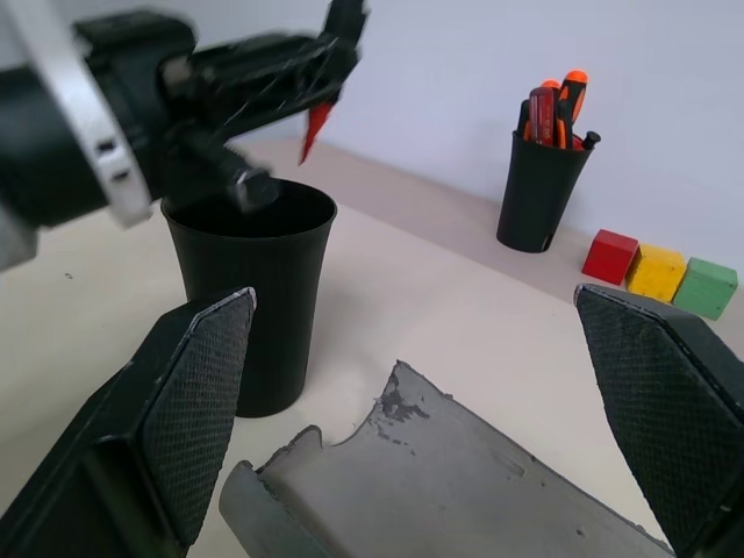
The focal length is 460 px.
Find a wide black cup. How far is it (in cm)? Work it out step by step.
Location: (538, 217)
Opposite edges: (528, 251), (551, 147)
Size in the image = sqrt((551 - 528)^2 + (251 - 147)^2) = 107 px
Actual size ≈ 10.8 cm
Depth = focal length * actual size / size in the image = 460 * 10.8 / 107 = 46.4 cm
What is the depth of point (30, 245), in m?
0.144
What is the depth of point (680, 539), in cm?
6.7
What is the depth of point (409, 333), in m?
0.333
